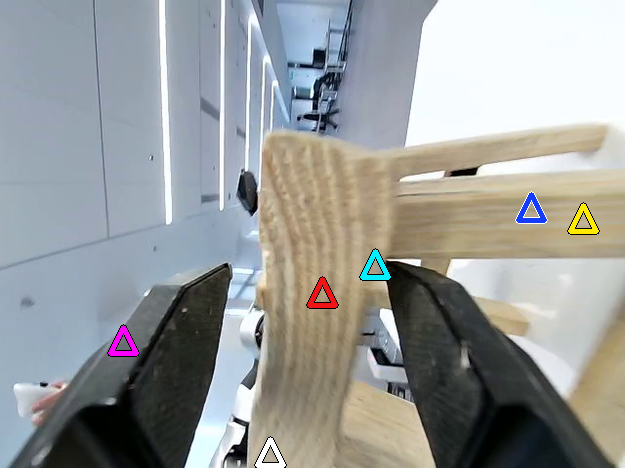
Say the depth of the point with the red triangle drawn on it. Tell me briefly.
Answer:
Somewhere near 9.1 centimeters.
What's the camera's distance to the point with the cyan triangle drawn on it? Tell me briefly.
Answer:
Maybe 8.8 centimeters.
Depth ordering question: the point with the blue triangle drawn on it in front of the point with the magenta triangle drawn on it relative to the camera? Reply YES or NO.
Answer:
NO
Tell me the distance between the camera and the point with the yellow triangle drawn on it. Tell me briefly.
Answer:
9.4 centimeters from the camera.
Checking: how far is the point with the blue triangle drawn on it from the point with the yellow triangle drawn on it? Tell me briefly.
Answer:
Just about 1.6 centimeters.
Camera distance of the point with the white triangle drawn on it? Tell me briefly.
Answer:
Around 10.2 centimeters.
